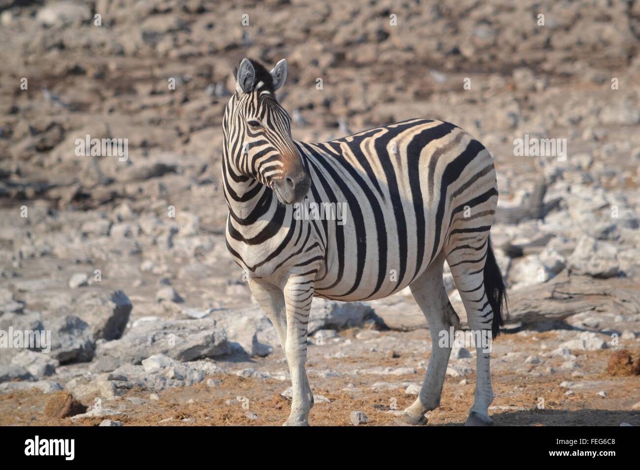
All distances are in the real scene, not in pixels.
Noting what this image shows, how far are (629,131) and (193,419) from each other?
90.0 ft

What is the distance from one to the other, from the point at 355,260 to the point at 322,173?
661mm

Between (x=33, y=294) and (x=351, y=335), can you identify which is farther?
(x=33, y=294)

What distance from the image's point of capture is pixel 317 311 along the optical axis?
17875 millimetres

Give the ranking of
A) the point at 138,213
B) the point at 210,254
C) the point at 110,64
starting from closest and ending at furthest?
the point at 210,254 → the point at 138,213 → the point at 110,64

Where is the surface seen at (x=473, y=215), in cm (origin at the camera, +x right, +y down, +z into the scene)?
(119, -15, 1216)

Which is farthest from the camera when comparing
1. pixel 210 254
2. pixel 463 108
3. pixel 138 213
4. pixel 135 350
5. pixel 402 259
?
pixel 463 108

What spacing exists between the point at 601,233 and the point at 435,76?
85.2 ft

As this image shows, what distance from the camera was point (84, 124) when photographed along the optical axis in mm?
41531

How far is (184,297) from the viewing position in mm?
22047

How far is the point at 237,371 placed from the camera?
600 inches

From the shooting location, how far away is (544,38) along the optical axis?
182 feet

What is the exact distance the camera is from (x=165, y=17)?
59.1 metres

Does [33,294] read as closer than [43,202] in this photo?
Yes

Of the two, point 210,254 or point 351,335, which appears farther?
point 210,254

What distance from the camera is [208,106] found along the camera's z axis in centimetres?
4441

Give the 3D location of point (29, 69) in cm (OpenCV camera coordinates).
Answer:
(-971, -556, 5241)

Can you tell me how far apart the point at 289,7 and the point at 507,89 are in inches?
740

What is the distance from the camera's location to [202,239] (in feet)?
88.2

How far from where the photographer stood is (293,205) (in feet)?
34.0

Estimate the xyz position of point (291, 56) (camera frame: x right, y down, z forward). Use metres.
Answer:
(-0.98, -6.09, 53.34)

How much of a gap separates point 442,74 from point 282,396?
37095 millimetres

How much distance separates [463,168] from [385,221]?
3.68 feet
